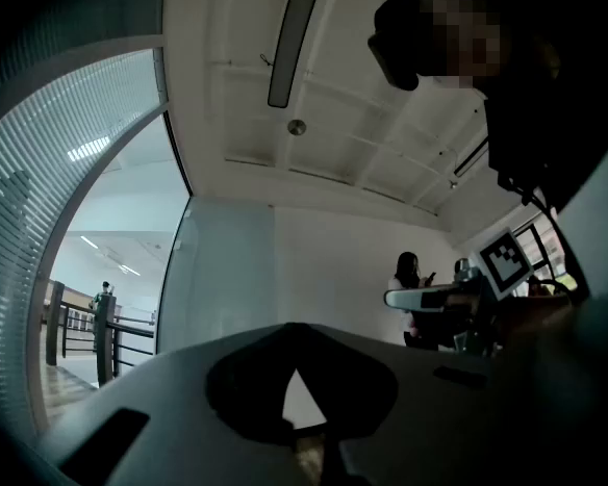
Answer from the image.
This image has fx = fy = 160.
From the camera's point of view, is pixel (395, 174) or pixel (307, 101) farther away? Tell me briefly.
Pixel (395, 174) lies farther out.
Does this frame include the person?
Yes
